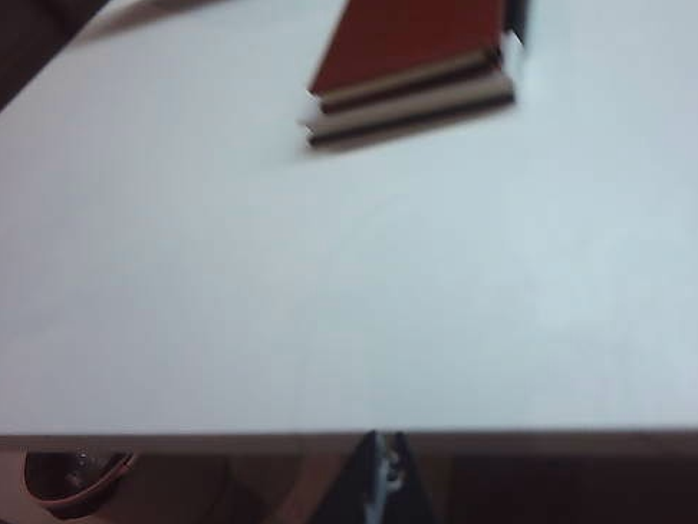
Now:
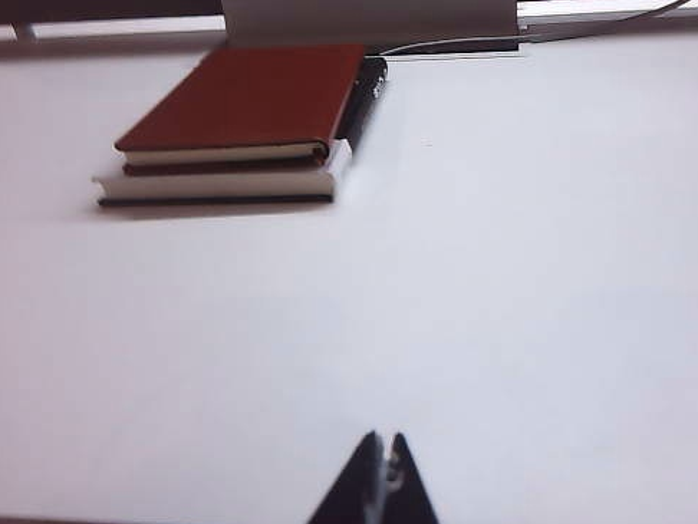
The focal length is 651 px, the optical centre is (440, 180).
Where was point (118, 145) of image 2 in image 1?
[311, 90]
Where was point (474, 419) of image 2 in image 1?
out of view
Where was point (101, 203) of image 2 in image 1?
[311, 141]
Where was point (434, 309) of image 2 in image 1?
[642, 203]
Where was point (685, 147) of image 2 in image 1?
out of view
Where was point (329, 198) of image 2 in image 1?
[510, 99]
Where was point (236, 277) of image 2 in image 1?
[445, 196]
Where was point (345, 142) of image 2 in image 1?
[513, 35]
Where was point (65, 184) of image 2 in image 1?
[275, 127]
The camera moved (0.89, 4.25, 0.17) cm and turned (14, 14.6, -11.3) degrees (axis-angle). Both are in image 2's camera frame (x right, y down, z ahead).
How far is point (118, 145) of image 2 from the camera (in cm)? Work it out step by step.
In image 1: (311, 90)
Lens distortion: small
Without the rotation = (311, 90) rotated by (-14, -14.6, 11.3) degrees = (134, 206)
Shift in y = 206 - 145 = 61 px
Pixels from centre = 206 - 180 = 26 px
Depth = (focal length * move down - pixels from centre * move ahead) / shift = (651 * 4.25 - 26 * 0.17) / 61 = (2766.75 - 4.42) / 61 = 2762.33 / 61 = 45.3 cm
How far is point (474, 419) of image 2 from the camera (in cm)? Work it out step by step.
In image 1: out of view, so can't triangulate
Depth: about 28.9 cm
